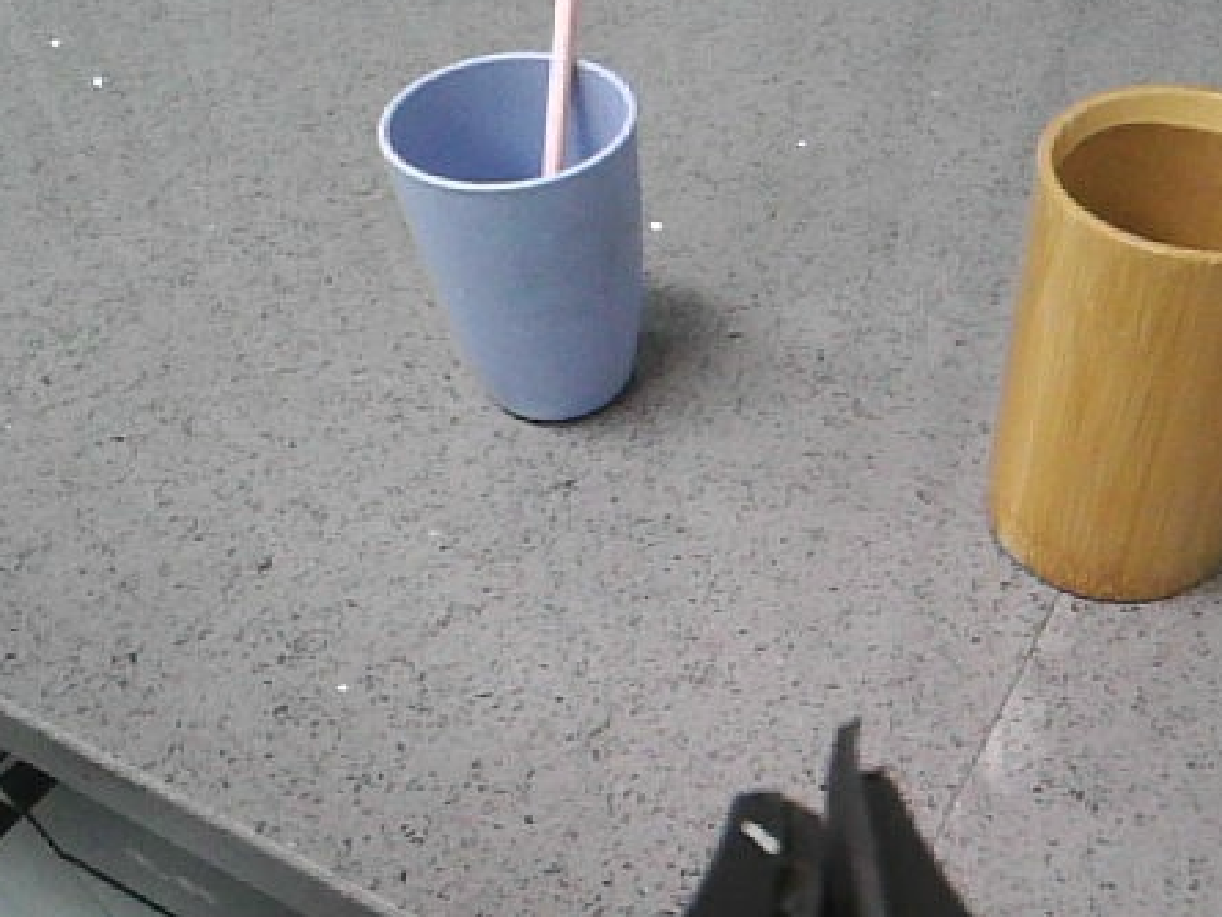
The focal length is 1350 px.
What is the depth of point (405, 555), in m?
0.438
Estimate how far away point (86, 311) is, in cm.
52.4
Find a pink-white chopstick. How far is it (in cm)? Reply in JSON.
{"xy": [569, 20], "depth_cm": 43.3}
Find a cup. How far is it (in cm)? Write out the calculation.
Position in the image: (520, 234)
Endpoints: (505, 56), (521, 415)
Span in the image = √((521 - 505)² + (415 - 56)²) = 359 px
Physical span ≈ 11.8 cm
Distance = focal length × physical span / span in the image = 1350 × 11.8 / 359 = 44.4 cm
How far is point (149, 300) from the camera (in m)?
0.529
